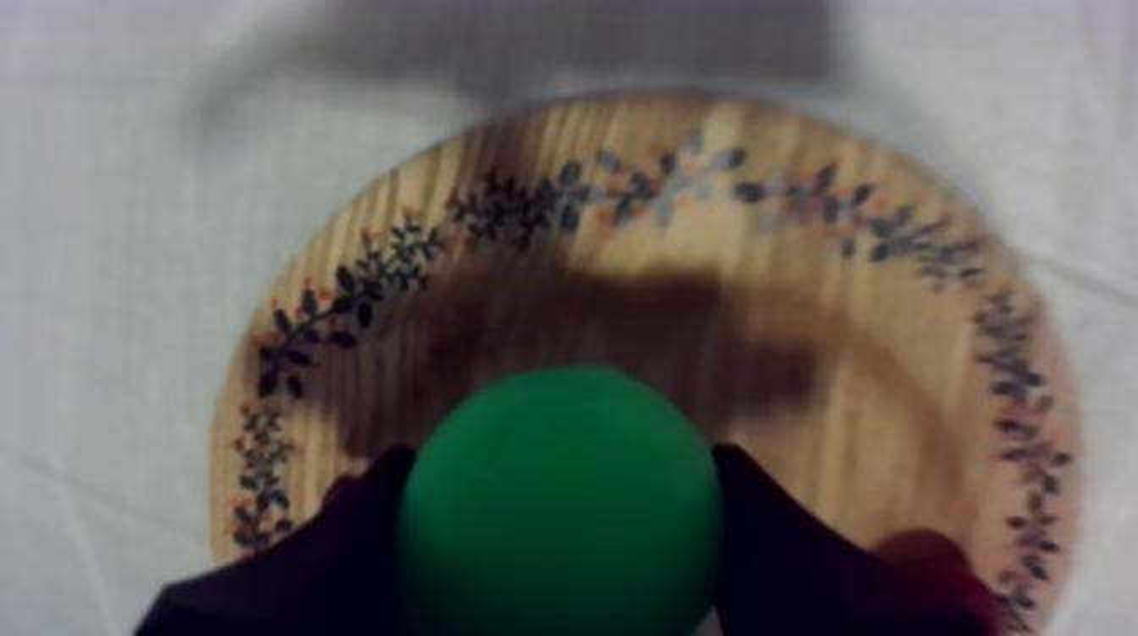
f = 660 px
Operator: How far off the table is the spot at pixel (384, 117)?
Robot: 0.0cm
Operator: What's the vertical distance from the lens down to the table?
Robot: 18.2cm
